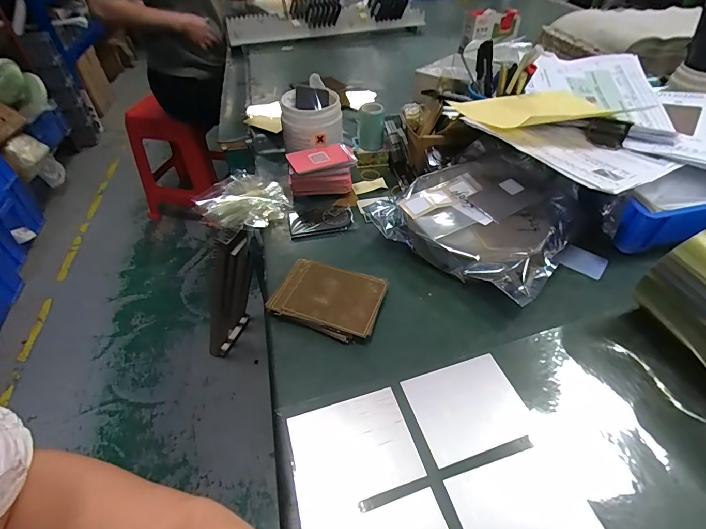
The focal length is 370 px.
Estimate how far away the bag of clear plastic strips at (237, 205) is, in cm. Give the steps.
Edge pixels: (194, 203), (291, 203)
Actual size ~ 14.5 cm
Size in the image = 291 - 194 = 97 px
Distance from the camera = focal length * actual size / size in the image = 370 * 14.5 / 97 = 55.3 cm
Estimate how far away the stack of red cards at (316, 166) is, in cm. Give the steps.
Edge pixels: (286, 159), (356, 160)
Actual size ~ 10.7 cm
Size in the image = sqrt((356 - 286)**2 + (160 - 159)**2) = 70 px
Distance from the camera = focal length * actual size / size in the image = 370 * 10.7 / 70 = 56.6 cm
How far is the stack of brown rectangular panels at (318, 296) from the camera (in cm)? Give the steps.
Edge pixels: (272, 293), (373, 329)
Actual size ~ 11.9 cm
Size in the image = sqrt((373 - 272)**2 + (329 - 293)**2) = 107 px
Distance from the camera = focal length * actual size / size in the image = 370 * 11.9 / 107 = 41.1 cm
